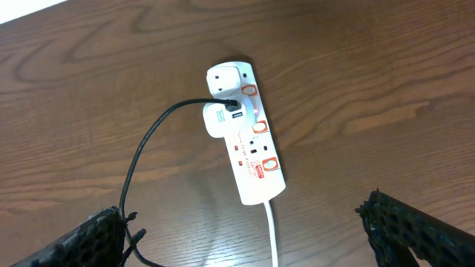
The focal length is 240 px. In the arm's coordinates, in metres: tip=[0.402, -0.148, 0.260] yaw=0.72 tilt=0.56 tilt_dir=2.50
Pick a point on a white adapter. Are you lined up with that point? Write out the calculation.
White adapter: pixel (240, 124)
Where the gripper would land: (258, 178)
Gap right in the image ≈ -0.022 m
Gap up in the image ≈ 0.070 m
Image right, in the arm's axes = (cos(yaw), sin(yaw)) = (cos(0.72), sin(0.72)) = (0.752, 0.659)
Image up, in the arm's axes = (-sin(yaw), cos(yaw)) = (-0.659, 0.752)
Move = gap right × image right + gap up × image up = -0.022 × (0.752, 0.659) + 0.070 × (-0.659, 0.752) = (-0.063, 0.038) m
Target = tip + move = (0.402, -0.148) + (-0.063, 0.038) = (0.339, -0.110) m
Distance to move = √((-0.063)² + 0.038²) = 0.074 m
Lined up (within 0.02 m)? 0.074 ≥ 0.02, so no
